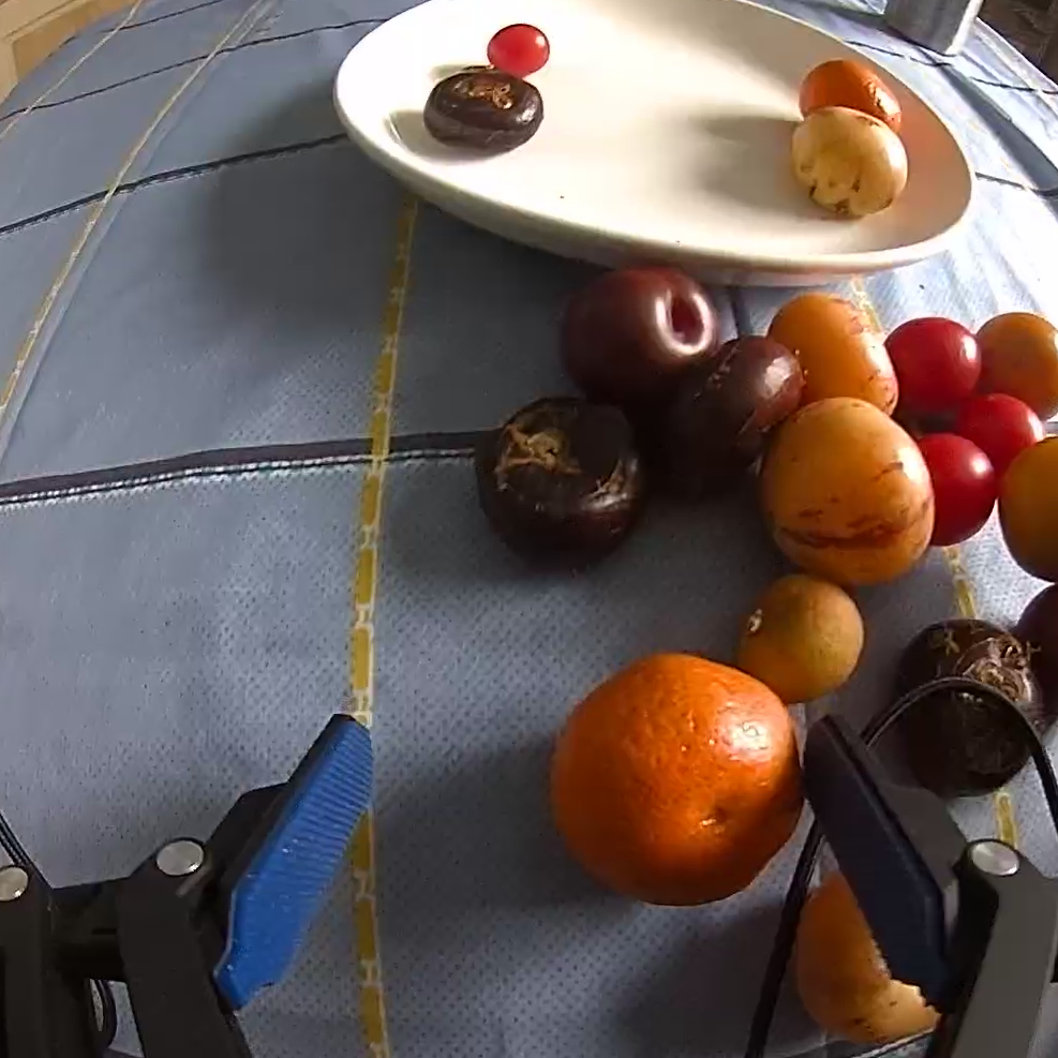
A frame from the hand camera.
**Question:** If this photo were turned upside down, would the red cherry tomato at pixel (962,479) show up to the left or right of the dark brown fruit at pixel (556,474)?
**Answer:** left

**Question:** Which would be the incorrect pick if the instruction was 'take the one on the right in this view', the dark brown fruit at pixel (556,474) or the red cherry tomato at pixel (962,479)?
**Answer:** the dark brown fruit

